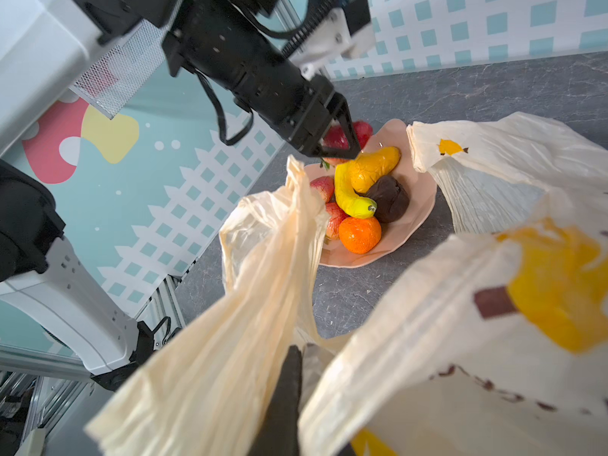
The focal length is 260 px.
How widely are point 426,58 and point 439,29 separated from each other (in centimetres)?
6.6

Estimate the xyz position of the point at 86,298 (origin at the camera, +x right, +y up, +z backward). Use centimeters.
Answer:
(-25.5, -7.7, -30.0)

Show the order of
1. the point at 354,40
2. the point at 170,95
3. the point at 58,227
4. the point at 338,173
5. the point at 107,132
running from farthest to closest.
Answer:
the point at 170,95 → the point at 107,132 → the point at 338,173 → the point at 58,227 → the point at 354,40

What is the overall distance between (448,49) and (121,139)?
71.5 cm

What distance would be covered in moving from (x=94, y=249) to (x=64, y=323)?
373mm

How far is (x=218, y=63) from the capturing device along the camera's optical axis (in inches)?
8.11

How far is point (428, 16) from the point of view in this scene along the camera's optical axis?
1.550 ft

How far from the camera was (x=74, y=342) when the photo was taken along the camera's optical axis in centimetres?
31.6

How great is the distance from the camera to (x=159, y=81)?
1.863 feet

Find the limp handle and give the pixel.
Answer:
(279, 244)

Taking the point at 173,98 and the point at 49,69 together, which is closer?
the point at 49,69

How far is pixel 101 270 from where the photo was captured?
2.025ft

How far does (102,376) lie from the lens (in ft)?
1.195

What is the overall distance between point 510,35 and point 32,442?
4.204ft

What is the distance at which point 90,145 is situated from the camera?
533 mm

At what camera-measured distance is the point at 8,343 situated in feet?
1.883

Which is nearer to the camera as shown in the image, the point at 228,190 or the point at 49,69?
the point at 49,69

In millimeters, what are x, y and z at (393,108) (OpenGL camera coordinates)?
(184, 231, -520)
